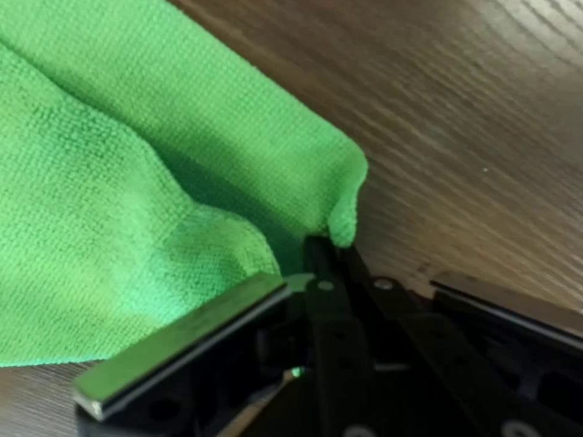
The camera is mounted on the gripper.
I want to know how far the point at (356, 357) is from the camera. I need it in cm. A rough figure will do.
9
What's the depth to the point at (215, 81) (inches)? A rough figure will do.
6
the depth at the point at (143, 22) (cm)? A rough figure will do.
13
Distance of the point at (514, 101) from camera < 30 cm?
Yes.
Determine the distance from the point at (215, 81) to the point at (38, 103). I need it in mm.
57
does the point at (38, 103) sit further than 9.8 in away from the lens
No.
